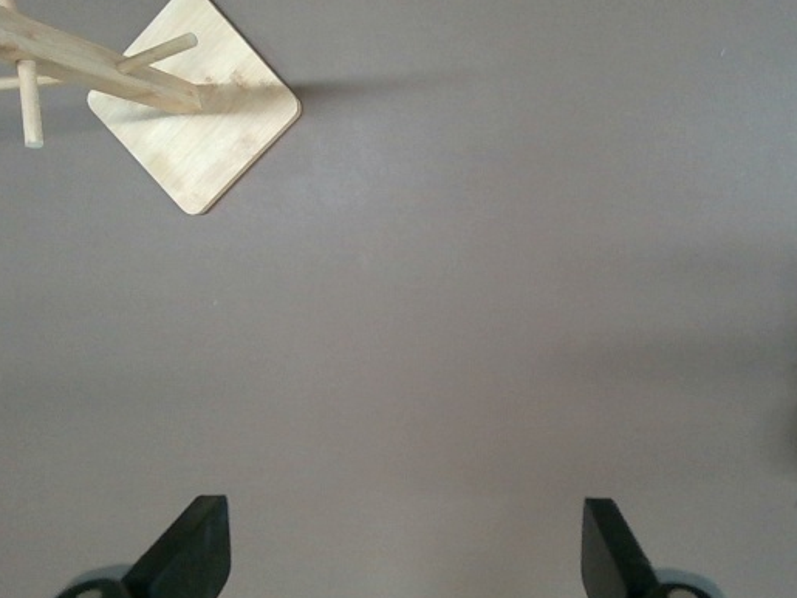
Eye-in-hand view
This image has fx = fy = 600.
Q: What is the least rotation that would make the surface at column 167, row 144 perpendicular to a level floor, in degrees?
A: 90
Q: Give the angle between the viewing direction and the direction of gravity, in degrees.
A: 13
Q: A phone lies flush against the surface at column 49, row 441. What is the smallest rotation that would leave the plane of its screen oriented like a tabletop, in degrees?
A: 0
